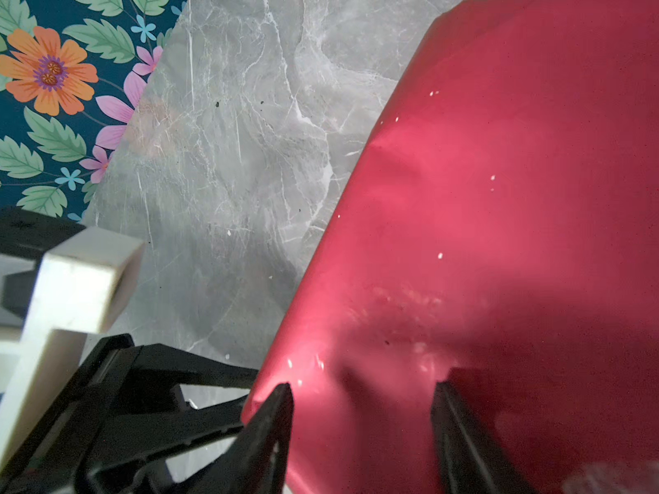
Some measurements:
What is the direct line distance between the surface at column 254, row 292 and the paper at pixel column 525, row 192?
It comes to 214 mm.
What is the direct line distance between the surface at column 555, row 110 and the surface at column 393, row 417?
It comes to 115 mm.
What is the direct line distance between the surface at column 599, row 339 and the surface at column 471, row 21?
It comes to 120 mm.
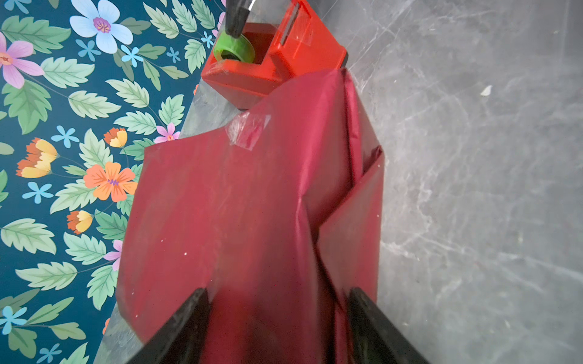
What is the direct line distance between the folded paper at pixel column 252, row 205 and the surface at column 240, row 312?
It comes to 39 mm.
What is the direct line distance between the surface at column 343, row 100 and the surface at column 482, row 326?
It comes to 110 mm.
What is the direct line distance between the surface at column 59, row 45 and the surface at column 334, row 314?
It comes to 548 mm.
